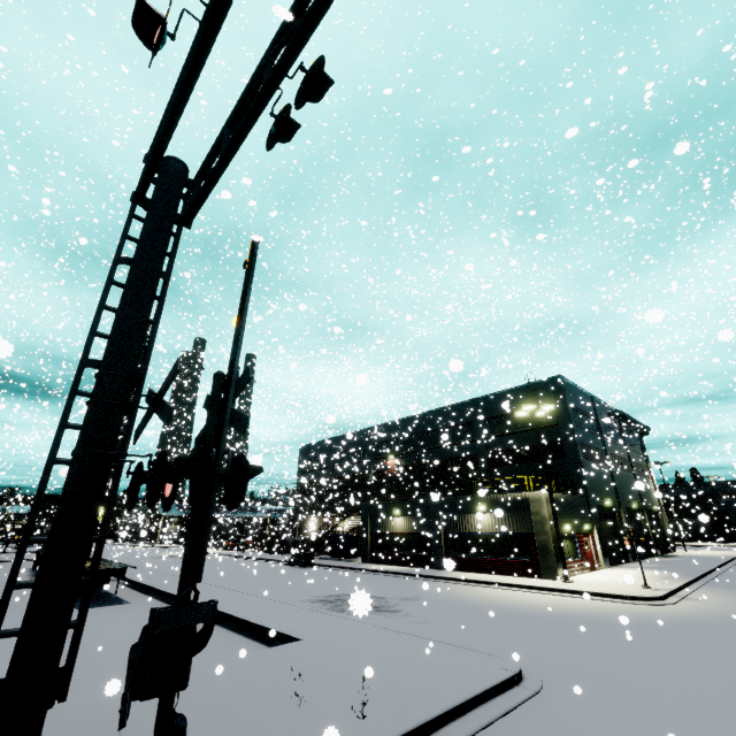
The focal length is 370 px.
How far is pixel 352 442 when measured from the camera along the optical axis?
5038 cm

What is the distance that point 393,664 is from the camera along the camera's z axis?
841 centimetres

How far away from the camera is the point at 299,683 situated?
7406 mm

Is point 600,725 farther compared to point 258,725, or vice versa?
point 600,725

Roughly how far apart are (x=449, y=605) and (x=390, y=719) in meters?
11.4

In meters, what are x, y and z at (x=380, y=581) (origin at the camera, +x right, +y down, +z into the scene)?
(0.76, 13.47, 23.23)

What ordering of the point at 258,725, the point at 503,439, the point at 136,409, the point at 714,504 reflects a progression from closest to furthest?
the point at 136,409 → the point at 258,725 → the point at 503,439 → the point at 714,504

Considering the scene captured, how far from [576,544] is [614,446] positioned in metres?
17.6

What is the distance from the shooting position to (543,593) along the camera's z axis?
18.4 meters

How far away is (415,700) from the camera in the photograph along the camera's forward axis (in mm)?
6613

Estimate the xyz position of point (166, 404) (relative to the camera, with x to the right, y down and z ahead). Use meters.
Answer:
(-2.77, 0.50, 5.05)

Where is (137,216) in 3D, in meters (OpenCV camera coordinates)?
(-4.11, -2.70, 6.56)

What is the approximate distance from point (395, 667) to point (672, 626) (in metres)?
10.7

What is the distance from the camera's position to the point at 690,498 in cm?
7144

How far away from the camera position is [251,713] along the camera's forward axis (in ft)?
20.4

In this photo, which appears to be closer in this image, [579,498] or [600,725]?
[600,725]

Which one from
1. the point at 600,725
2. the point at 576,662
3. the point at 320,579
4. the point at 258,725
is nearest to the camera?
the point at 258,725

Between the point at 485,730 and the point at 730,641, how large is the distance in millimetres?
9951

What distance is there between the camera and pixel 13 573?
168 inches

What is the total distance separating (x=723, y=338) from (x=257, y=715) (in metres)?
9.11

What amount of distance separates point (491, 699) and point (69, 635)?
1412 centimetres

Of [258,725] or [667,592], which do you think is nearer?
[258,725]

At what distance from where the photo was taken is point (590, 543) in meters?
26.6
